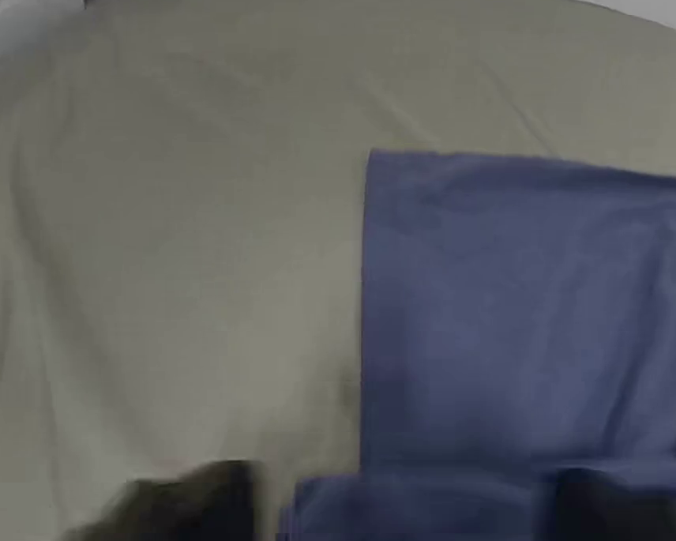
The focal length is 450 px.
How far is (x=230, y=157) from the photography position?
0.33 meters

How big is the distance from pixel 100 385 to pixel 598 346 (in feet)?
0.81

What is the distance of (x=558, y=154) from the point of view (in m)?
0.32

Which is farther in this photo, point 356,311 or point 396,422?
point 356,311

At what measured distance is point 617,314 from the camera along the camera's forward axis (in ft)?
0.63

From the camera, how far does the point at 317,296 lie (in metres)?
0.24

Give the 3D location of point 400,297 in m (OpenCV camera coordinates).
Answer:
(0.033, 0.014, 0.232)

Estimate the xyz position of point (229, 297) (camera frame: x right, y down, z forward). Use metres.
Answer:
(-0.060, 0.014, 0.243)

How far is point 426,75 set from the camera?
0.42 m

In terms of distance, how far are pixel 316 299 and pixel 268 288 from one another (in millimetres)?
28

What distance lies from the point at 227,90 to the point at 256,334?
28.3 centimetres

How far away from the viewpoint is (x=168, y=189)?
0.31 m

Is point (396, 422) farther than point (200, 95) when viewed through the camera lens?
No

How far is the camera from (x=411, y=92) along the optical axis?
39.2 cm

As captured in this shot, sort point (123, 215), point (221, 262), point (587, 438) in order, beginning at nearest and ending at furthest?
point (587, 438) → point (221, 262) → point (123, 215)

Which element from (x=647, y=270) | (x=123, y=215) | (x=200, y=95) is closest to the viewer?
(x=647, y=270)

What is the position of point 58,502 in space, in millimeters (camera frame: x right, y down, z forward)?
(-138, 107, 171)

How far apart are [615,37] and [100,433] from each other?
83.2cm

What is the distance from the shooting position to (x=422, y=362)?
0.20 m

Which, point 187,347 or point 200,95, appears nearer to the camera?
point 187,347

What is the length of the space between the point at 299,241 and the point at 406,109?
0.18 meters

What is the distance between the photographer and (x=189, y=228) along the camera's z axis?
280mm

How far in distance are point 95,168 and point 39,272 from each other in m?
0.11
